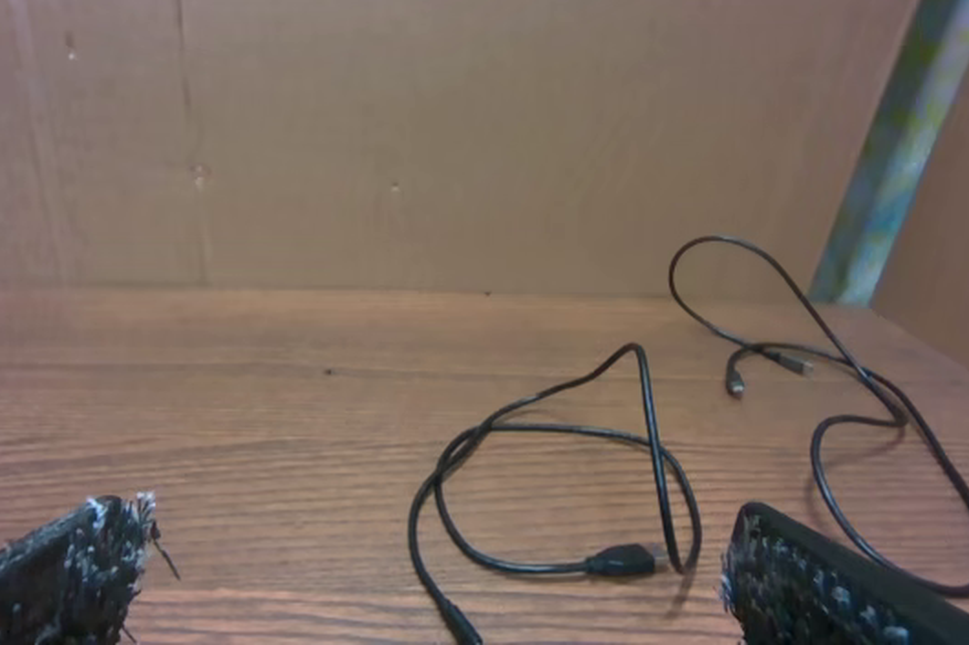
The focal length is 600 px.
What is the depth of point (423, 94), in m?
0.555
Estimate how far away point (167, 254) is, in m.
0.606
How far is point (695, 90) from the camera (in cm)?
56.5
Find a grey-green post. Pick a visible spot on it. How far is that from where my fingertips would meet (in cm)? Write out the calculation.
Where the fingertips would meet: pixel (441, 530), depth ≈ 9.5 cm
Grey-green post: pixel (905, 134), depth ≈ 61.2 cm
Ahead = object depth - fingertip depth = 61.2 - 9.5 = 51.7 cm
Right of the fingertips ≈ 48.4 cm
Down from the fingertips ≈ -22.2 cm
Total distance = sqrt(ahead^2 + right^2 + down^2) = sqrt(51.7^2 + 48.4^2 + (-22.2)^2) = 74.2 cm
